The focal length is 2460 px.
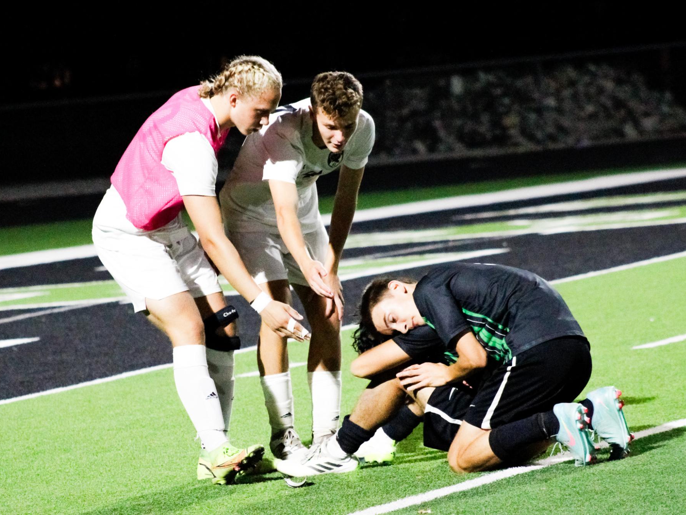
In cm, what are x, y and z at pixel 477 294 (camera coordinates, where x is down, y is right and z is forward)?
(16, 58, 1052)

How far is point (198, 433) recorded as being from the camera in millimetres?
10663

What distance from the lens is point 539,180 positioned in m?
43.5

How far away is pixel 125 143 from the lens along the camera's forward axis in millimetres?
46649

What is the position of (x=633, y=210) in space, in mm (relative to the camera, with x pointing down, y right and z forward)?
(-594, 3711, 31428)

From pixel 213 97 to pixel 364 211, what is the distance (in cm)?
2709

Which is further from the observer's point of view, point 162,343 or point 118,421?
point 162,343

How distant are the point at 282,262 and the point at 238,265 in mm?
1578

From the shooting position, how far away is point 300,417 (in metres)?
13.6

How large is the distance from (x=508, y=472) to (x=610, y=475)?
2.06ft

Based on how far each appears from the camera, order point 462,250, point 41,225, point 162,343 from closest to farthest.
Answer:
point 162,343
point 462,250
point 41,225

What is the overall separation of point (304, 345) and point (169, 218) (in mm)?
7196

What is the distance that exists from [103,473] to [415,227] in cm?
2063

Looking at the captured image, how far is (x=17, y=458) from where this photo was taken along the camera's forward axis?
12.5 meters

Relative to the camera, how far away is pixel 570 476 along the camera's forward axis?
10088mm

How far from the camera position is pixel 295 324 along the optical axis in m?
10.2

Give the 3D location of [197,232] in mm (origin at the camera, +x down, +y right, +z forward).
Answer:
(-107, -635, 10741)

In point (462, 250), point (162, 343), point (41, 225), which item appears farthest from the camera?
point (41, 225)

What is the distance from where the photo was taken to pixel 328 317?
1170 centimetres

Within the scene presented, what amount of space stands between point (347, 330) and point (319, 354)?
671 cm

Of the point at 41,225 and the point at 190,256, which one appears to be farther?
the point at 41,225

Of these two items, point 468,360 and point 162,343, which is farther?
point 162,343

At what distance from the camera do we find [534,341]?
10408 mm
